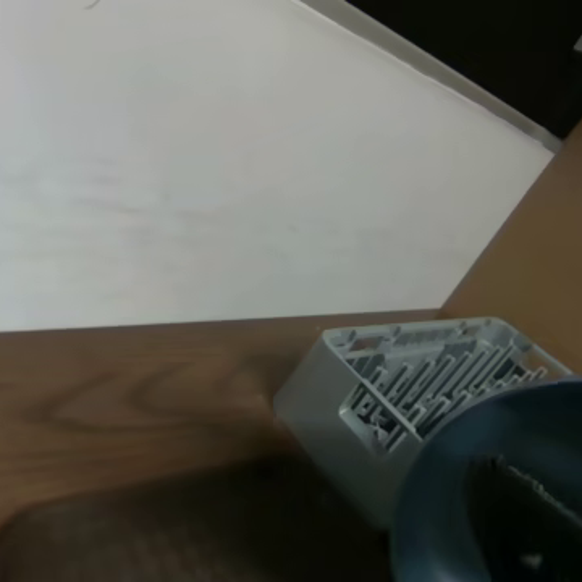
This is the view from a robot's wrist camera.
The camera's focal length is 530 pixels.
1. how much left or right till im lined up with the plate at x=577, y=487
0.205 metres right.
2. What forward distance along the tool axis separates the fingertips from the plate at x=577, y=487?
0.151 metres.
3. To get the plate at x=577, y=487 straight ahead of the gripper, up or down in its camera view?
Down.
